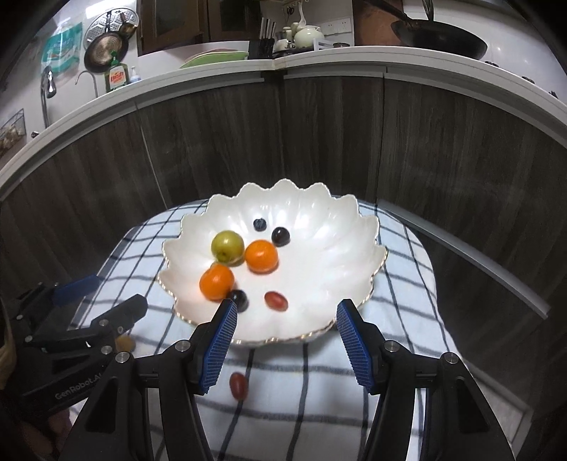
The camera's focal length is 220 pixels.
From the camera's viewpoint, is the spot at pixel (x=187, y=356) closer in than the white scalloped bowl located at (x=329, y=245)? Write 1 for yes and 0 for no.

1

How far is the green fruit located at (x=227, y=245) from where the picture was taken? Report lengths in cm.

about 29.0 centimetres

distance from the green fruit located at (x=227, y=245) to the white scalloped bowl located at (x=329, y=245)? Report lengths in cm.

about 14.8 centimetres

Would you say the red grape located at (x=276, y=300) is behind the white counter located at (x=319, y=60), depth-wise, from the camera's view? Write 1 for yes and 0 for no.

0

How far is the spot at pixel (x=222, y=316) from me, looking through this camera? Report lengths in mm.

about 100 millimetres

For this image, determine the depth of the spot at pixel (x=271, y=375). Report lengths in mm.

about 196 millimetres

